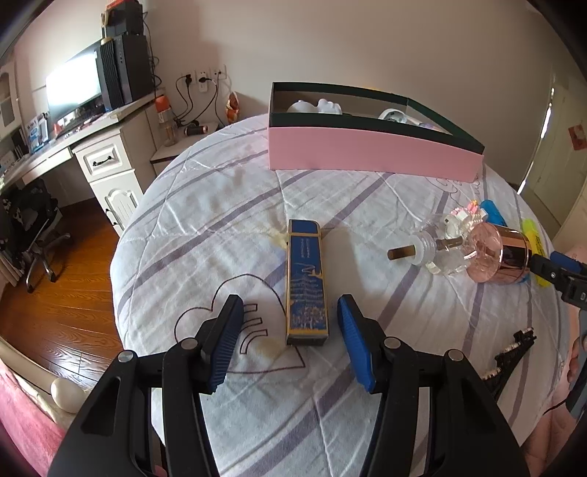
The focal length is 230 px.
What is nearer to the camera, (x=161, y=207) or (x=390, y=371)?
(x=390, y=371)

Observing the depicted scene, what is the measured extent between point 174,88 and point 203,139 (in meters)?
1.108

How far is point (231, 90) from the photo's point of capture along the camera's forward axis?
1.039 m

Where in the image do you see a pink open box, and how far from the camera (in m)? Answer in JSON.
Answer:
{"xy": [367, 154], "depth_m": 0.212}

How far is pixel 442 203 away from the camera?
0.193 meters

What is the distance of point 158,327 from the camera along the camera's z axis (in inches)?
4.19

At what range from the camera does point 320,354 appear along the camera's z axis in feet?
0.331

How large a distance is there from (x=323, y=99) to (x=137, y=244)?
10.30 inches

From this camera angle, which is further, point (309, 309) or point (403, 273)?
point (403, 273)

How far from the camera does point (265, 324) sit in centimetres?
11.2

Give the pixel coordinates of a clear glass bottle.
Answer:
(437,253)

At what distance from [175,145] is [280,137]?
3.310 feet

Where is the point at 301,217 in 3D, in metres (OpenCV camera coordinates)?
(0.010, -0.018, 0.169)

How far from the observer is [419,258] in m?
0.129

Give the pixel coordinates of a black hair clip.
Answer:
(510, 356)

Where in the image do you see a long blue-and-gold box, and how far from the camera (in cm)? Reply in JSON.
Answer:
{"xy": [306, 279], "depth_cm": 11.8}

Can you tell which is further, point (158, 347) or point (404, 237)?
point (404, 237)

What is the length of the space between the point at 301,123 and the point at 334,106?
0.278 feet

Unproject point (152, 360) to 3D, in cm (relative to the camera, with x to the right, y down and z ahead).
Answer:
(-5.2, 4.5, 6.6)

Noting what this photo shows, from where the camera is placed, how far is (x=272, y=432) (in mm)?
74

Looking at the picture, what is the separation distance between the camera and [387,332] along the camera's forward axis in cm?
10.8
